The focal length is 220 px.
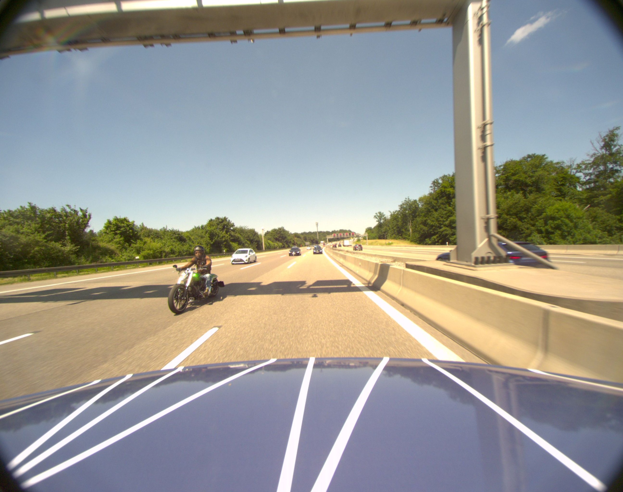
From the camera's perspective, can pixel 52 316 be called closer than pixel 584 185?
Yes

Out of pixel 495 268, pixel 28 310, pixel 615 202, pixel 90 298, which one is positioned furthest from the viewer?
pixel 615 202

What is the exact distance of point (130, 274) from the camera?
52.5ft

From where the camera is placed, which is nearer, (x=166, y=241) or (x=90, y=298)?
(x=90, y=298)

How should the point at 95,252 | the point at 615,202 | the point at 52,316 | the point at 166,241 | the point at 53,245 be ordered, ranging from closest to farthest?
the point at 52,316 → the point at 53,245 → the point at 95,252 → the point at 166,241 → the point at 615,202

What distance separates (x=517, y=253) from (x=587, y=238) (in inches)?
2060

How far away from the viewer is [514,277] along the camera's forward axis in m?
3.93

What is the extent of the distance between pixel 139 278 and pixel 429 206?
277 feet

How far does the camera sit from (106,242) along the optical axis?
1048 inches

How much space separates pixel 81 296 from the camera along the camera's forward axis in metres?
8.37

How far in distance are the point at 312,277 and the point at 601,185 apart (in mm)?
77971

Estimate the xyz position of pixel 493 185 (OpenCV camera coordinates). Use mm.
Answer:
(53974, -18881, 65375)

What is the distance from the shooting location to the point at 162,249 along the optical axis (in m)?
32.2

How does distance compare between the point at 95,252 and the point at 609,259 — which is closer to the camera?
the point at 609,259

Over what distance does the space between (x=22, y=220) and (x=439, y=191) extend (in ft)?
301

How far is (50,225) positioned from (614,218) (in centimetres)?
8594

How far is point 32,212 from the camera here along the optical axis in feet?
63.0

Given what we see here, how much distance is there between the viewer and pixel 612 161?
48828mm

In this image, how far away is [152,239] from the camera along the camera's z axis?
33635 millimetres

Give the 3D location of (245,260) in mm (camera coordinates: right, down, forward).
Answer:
(-6369, 1166, 20713)

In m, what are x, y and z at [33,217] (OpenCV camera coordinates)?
(-24.23, -2.69, 18.95)

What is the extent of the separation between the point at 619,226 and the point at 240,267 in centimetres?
7279

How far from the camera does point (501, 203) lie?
5119 cm
